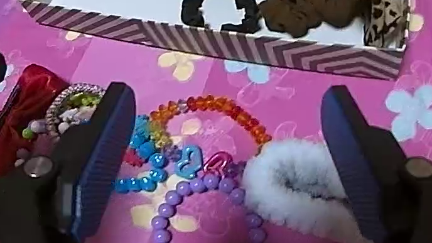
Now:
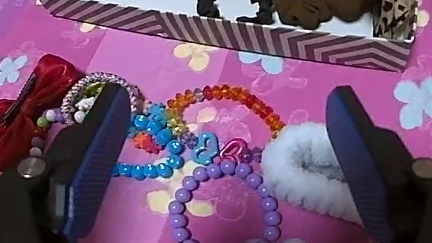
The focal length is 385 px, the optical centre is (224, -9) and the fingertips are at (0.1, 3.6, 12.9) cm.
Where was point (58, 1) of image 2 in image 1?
[42, 9]
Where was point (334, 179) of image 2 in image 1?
[319, 198]
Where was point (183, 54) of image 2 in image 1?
[167, 63]
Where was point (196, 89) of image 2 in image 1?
[180, 100]
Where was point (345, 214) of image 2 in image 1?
[331, 233]
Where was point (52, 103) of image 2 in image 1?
[36, 114]
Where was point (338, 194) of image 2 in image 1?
[323, 213]
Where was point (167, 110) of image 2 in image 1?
[150, 122]
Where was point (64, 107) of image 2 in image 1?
[48, 118]
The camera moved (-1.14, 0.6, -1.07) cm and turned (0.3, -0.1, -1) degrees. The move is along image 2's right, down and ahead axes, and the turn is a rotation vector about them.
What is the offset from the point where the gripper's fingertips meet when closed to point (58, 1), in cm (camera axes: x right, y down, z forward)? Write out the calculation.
Match in image 1: (42, 9)
Lens distortion: too large to triangulate
Estimated depth ≈ 32.9 cm
Right of the camera ≈ -15.1 cm
Down from the camera ≈ 0.9 cm
From the fingertips = (right, down, depth) − fingertips = (-15.1, 0.9, 32.9) − (0.1, 3.6, 12.9) = (-15.2, -2.7, 20.0) cm
Between the fingers? no
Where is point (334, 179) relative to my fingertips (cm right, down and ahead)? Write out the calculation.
Match in image 1: (319, 198)
Lens distortion: too large to triangulate
Estimated depth ≈ 16.6 cm
Right of the camera ≈ 5.4 cm
Down from the camera ≈ 9.1 cm
From the fingertips = (right, down, depth) − fingertips = (5.4, 9.1, 16.6) − (0.1, 3.6, 12.9) = (5.3, 5.5, 3.7) cm
Between the fingers? no
